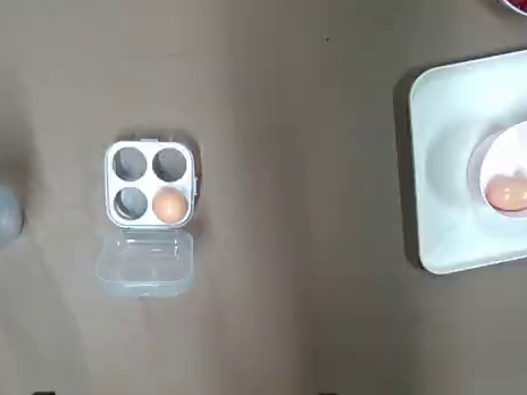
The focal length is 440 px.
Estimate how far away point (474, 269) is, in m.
0.606
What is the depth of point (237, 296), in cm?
59.7
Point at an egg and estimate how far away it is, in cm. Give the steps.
Position in the image: (509, 193)
Endpoints: (511, 176), (511, 212)
Size in pixels = 212 - 176 = 36 px
Real size ≈ 4.6 cm
Distance = focal length · real size / size in pixels = 440 · 4.6 / 36 = 56.2 cm
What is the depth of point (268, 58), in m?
0.522
